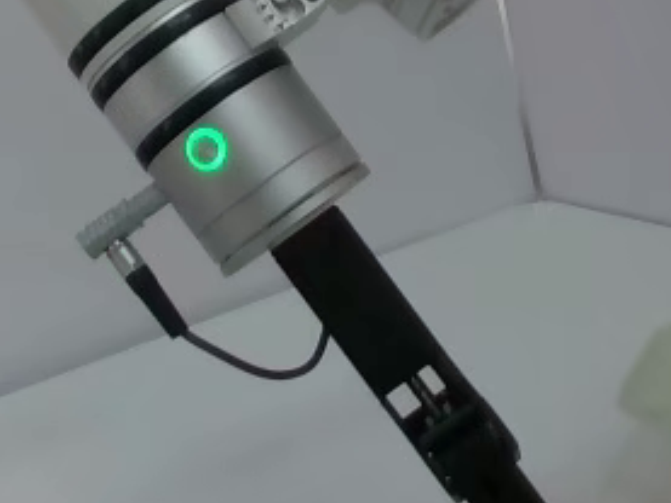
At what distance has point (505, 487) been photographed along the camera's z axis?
0.415 meters

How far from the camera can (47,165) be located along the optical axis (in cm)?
87.9

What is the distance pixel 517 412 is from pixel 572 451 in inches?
2.21

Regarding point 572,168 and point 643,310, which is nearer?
point 643,310

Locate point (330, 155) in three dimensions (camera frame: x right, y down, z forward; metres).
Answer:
(-0.001, -0.026, 0.403)

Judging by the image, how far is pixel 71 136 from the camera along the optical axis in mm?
882

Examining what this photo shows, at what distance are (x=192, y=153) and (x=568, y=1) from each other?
1.805ft

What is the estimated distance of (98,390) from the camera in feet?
2.793

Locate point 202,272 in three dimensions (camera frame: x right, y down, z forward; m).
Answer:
(-0.085, 0.013, 0.932)

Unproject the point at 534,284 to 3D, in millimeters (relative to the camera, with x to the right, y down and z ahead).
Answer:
(115, 19, 853)

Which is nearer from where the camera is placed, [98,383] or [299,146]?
[299,146]

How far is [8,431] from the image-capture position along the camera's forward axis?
0.818 meters

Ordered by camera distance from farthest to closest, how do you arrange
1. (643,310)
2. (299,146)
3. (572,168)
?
(572,168) → (643,310) → (299,146)

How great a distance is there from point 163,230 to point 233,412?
0.184 m

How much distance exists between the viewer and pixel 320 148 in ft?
1.321

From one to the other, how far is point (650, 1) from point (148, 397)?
1.179 feet

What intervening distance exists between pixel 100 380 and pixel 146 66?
1.603 ft

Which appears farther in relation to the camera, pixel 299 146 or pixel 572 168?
pixel 572 168

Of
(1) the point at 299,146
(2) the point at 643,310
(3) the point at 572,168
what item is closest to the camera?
(1) the point at 299,146

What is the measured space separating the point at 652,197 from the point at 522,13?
15.2 centimetres

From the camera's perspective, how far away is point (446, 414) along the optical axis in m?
0.412

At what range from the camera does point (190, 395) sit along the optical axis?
808 mm

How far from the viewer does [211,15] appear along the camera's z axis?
1.328 feet
